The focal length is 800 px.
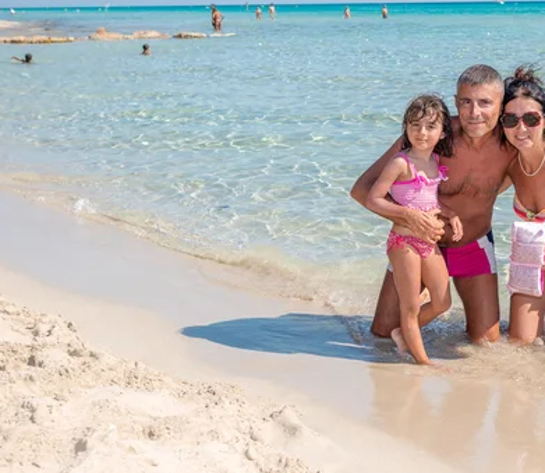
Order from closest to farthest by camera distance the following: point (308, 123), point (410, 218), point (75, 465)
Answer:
point (75, 465), point (410, 218), point (308, 123)

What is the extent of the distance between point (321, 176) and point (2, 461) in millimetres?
6193

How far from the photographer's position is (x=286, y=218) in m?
7.16

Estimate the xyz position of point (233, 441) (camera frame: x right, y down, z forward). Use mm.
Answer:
(-152, 804, 3193)

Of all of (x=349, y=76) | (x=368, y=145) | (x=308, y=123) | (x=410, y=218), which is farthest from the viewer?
(x=349, y=76)

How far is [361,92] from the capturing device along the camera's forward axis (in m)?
15.6

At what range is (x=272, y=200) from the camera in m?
7.77

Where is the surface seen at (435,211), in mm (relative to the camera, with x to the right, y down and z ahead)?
(865, -133, 4191)

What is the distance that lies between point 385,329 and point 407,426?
3.69 ft

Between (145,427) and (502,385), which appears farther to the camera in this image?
(502,385)

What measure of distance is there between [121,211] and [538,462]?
498cm

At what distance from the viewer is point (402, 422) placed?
145 inches

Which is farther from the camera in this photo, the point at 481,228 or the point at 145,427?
the point at 481,228

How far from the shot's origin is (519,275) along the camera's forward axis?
14.3 ft

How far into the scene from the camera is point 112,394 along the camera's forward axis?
3.45 meters

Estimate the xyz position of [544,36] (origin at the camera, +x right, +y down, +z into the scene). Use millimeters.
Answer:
(12747, -9335, 36447)

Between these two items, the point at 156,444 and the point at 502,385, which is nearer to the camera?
the point at 156,444

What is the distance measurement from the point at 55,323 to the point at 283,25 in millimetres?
52582

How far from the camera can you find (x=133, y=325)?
4.79 m

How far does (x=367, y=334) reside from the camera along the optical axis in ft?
15.8

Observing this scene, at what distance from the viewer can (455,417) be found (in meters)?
3.72

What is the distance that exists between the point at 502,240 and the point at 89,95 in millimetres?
11421

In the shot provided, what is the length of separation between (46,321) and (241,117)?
28.6 feet
